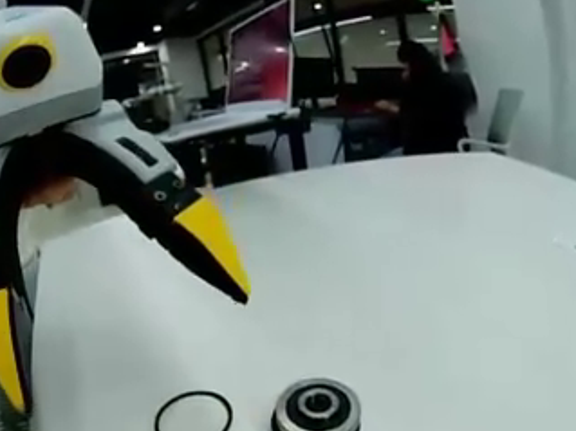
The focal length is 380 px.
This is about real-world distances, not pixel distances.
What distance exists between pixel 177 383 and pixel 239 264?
0.098m

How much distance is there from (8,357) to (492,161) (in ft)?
3.475

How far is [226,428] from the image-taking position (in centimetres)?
16.9

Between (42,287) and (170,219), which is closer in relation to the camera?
(170,219)

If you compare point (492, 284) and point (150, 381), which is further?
point (492, 284)

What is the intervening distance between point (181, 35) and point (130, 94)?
2.031m

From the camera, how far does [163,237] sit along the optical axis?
0.551 ft

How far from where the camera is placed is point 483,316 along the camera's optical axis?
0.857 ft

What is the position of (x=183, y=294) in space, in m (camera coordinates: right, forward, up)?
(-0.087, 0.305, -0.065)

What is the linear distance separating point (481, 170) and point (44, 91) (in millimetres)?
835

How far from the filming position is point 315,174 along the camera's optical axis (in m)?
0.705

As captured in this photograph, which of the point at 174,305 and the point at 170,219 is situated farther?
the point at 174,305

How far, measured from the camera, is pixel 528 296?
0.288 meters

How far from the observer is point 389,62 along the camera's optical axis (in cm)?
349.6

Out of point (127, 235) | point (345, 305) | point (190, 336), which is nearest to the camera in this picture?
point (190, 336)

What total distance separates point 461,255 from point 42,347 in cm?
39.6

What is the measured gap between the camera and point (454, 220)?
1.506ft

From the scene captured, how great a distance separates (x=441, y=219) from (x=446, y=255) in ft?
0.370

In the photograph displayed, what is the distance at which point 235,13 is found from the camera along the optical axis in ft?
15.311

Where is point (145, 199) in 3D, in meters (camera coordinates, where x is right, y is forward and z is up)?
(-0.063, 0.164, 0.009)

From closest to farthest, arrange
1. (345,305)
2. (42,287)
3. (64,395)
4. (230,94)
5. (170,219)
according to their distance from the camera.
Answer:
(170,219), (64,395), (345,305), (42,287), (230,94)

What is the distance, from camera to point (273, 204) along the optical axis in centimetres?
52.9

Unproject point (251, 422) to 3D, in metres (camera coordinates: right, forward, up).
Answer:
(-0.016, 0.174, -0.106)
